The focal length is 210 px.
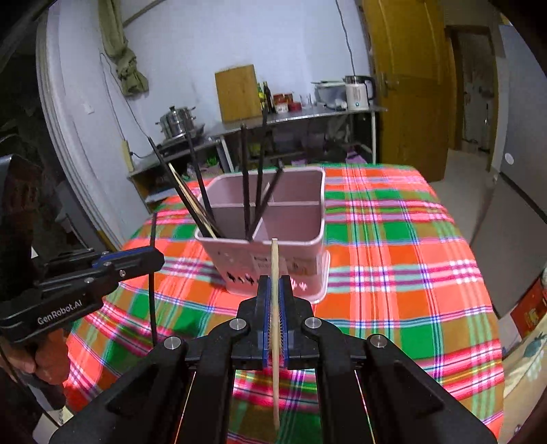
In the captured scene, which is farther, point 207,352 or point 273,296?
point 273,296

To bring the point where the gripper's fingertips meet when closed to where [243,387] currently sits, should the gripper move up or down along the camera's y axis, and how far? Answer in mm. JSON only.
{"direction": "down", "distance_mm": 143}

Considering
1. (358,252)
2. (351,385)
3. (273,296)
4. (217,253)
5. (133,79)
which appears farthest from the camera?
(133,79)

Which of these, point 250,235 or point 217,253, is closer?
point 250,235

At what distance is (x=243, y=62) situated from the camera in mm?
1231

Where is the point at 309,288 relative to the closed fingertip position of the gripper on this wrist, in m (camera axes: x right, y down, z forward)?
(0.044, 0.036, 0.118)

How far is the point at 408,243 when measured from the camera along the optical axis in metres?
0.284

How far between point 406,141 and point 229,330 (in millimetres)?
1801

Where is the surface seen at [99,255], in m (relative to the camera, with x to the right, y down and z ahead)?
(-0.139, 0.022, 0.127)

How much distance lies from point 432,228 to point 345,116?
4.839 feet

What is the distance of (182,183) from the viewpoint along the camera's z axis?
0.223 m

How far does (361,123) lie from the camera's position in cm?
139.2

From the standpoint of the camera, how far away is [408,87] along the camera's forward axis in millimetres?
1045

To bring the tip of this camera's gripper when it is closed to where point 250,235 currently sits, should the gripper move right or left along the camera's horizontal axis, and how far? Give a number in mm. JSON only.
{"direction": "left", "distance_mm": 23}

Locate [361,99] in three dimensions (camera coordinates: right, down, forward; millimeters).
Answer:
(566, -821, 1058)

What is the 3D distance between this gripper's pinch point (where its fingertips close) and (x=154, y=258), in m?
0.094

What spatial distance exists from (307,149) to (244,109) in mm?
584

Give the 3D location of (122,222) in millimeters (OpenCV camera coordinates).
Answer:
(-1036, -43, 1188)

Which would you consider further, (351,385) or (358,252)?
(358,252)

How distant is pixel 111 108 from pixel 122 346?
157.4 cm

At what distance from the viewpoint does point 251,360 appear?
64 millimetres

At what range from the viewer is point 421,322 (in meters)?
0.188

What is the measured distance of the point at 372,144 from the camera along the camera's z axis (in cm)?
128.1

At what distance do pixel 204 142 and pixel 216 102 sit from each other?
513mm

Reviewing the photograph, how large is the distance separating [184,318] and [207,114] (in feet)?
5.405

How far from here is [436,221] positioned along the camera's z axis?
0.968 feet

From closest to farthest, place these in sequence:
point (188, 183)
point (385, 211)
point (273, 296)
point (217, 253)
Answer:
point (273, 296) → point (217, 253) → point (385, 211) → point (188, 183)
